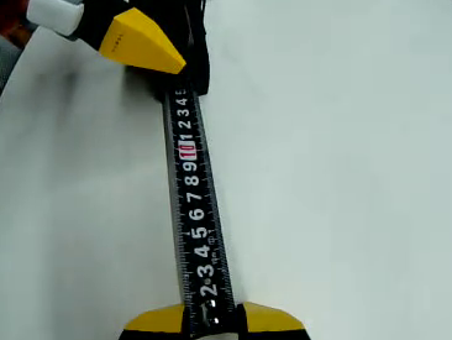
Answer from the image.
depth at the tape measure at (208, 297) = 4.3 in.
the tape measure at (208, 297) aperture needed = 0.9 in.
